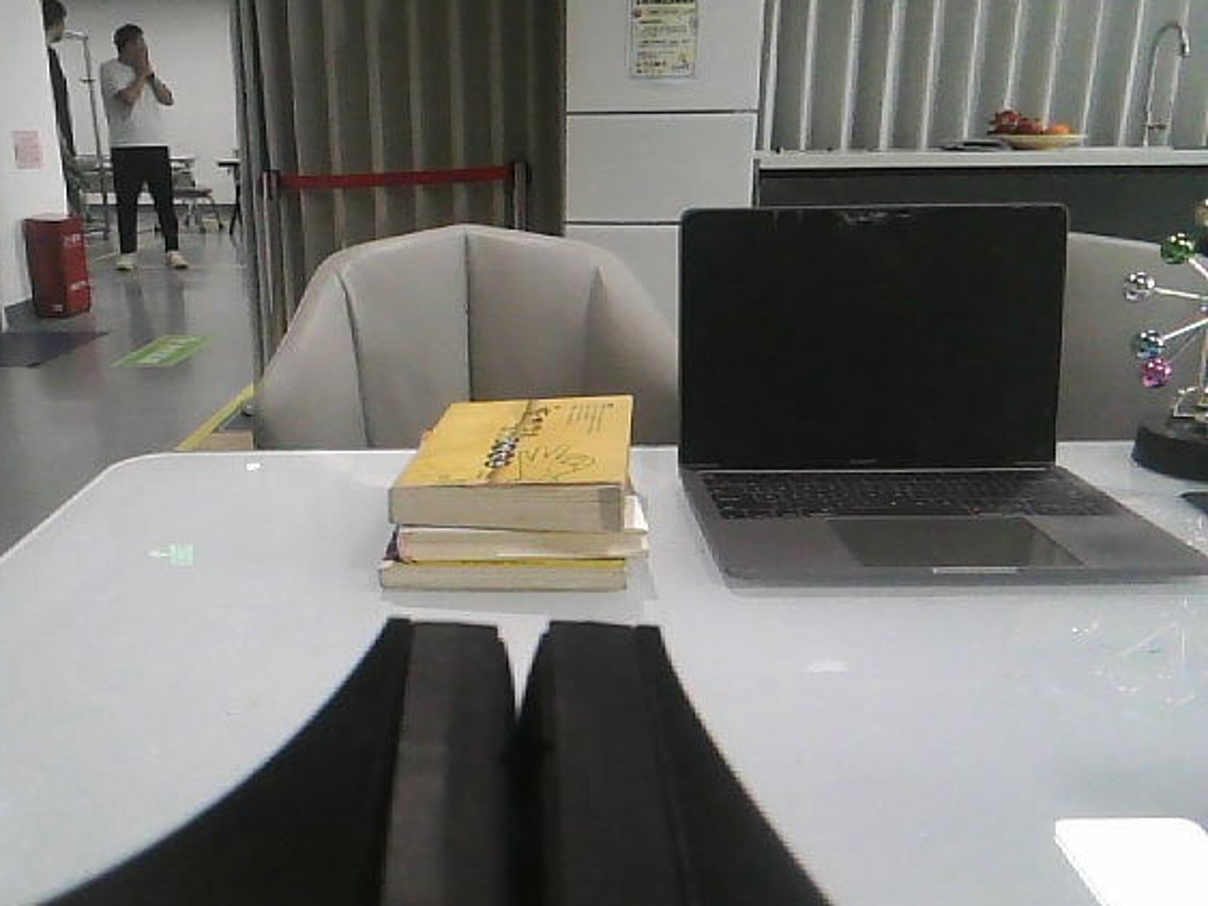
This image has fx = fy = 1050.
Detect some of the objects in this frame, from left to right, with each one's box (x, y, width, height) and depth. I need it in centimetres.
- beige armchair: [255, 225, 423, 224]; 117.2 cm
- yellow book: [378, 539, 249, 51]; 64.7 cm
- yellow book: [391, 395, 242, 137]; 67.3 cm
- gray laptop: [680, 204, 528, 378]; 83.7 cm
- beige armchair: [1058, 232, 148, 208]; 108.4 cm
- colorful ball ornament: [1122, 271, 35, 32]; 83.8 cm
- colorful ball ornament: [1131, 328, 34, 33]; 82.7 cm
- colorful ball ornament: [1141, 356, 33, 33]; 85.2 cm

